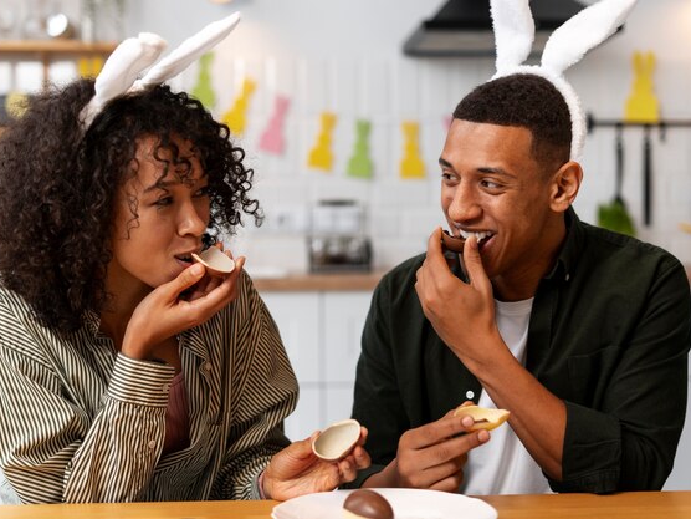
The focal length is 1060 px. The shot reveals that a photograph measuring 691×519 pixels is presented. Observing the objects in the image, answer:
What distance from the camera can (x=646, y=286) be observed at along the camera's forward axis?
6.27 feet

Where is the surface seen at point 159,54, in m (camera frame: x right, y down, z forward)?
(-0.29, -0.32, 1.66)

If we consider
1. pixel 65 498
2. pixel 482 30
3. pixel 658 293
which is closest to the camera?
pixel 65 498

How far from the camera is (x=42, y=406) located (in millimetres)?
1619

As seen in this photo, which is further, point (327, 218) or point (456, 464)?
point (327, 218)

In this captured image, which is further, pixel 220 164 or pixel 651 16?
pixel 651 16

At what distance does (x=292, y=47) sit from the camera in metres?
4.48

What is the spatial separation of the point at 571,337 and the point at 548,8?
7.38 feet

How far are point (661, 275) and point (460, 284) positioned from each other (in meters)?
0.40

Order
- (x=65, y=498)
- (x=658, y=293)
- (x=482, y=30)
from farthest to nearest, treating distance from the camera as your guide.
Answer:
(x=482, y=30), (x=658, y=293), (x=65, y=498)

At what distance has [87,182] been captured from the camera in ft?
5.63

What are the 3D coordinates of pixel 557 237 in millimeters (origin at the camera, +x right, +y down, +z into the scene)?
(397, -42, 2000)

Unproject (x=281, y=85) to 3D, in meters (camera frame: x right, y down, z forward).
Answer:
(-0.27, -0.74, 4.50)

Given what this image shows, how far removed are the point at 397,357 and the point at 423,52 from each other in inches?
102

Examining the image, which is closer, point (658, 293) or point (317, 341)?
point (658, 293)

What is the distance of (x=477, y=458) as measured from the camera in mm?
1980

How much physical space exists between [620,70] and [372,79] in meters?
1.06

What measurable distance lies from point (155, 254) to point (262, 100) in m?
2.87

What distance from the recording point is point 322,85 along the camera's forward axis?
14.8ft

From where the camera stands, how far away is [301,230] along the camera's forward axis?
14.8 feet

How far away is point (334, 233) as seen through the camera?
14.2ft

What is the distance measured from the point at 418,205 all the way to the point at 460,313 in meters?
2.79

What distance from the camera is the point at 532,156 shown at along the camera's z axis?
6.19 ft
